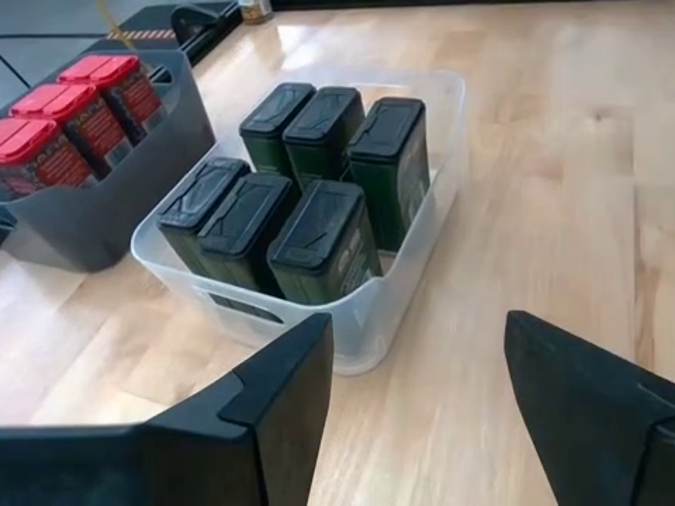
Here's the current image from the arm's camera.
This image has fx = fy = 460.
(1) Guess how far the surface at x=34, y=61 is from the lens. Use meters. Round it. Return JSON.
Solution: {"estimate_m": 3.29}
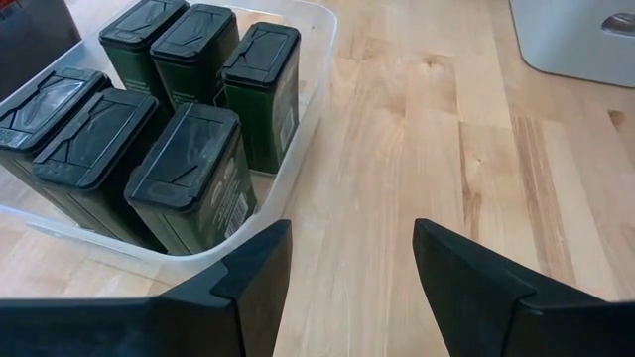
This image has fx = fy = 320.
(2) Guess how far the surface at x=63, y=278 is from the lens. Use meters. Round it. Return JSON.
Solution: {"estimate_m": 0.19}
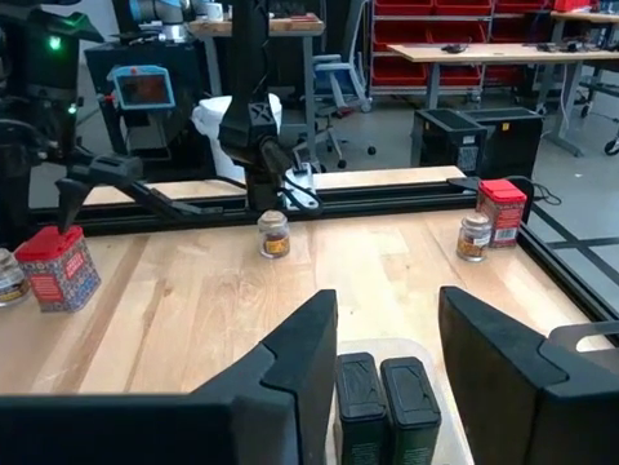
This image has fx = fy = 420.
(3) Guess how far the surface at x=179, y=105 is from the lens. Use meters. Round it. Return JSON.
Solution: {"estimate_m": 2.57}
